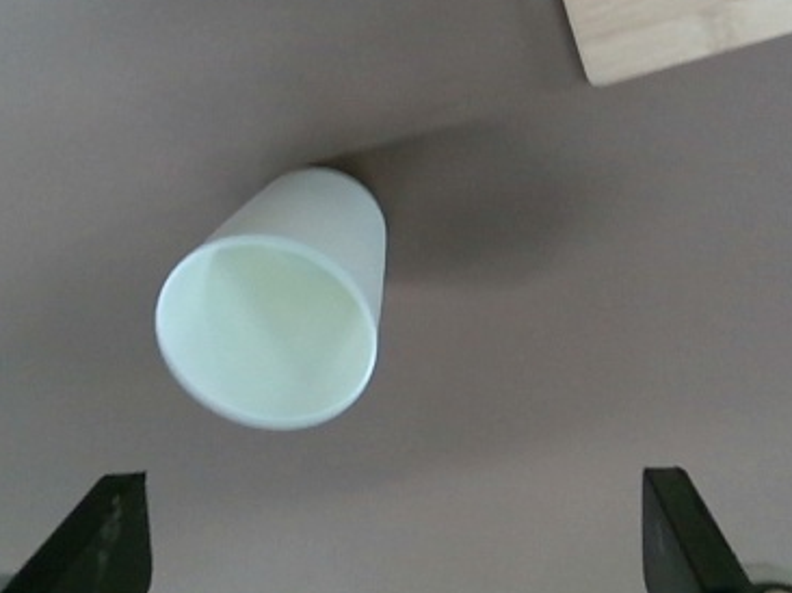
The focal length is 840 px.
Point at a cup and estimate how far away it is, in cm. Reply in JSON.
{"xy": [269, 310], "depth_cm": 33.4}
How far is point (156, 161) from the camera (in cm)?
34.9
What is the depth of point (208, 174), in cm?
34.9
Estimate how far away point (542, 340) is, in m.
0.37
